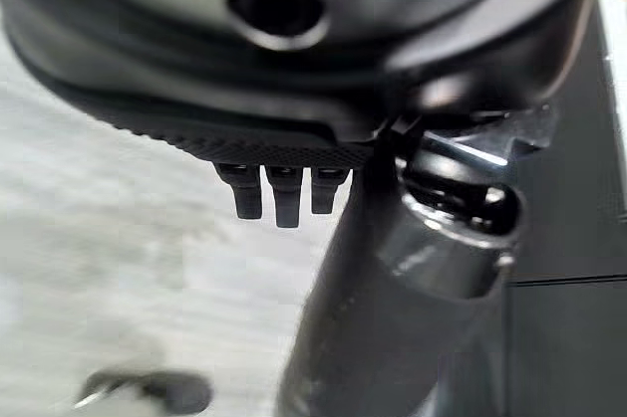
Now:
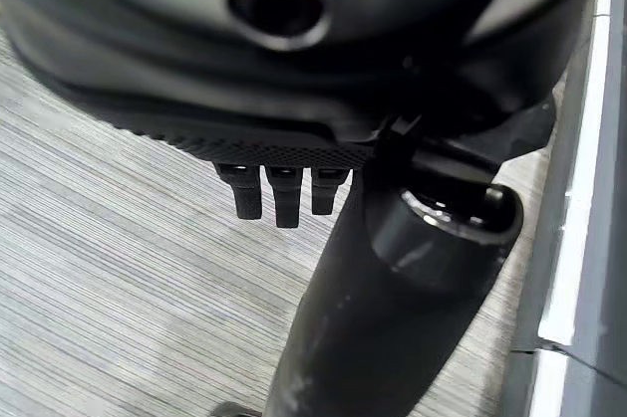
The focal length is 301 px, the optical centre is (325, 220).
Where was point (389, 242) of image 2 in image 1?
on the gripper
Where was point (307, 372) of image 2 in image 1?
on the gripper
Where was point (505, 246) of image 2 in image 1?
on the gripper
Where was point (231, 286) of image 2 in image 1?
[75, 248]
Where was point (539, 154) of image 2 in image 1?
hidden
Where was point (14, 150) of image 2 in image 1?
out of view
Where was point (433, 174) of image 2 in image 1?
on the gripper
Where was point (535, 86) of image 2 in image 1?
on the gripper
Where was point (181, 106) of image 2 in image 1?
on the gripper
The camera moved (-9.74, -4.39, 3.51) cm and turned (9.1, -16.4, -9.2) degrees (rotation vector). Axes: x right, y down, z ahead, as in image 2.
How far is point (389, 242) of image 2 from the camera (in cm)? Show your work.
Same point in image 1: it moves with the camera, so can't triangulate
Depth: about 5.8 cm
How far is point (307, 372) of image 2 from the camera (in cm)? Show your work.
Same point in image 1: it moves with the camera, so can't triangulate
Depth: about 7.6 cm
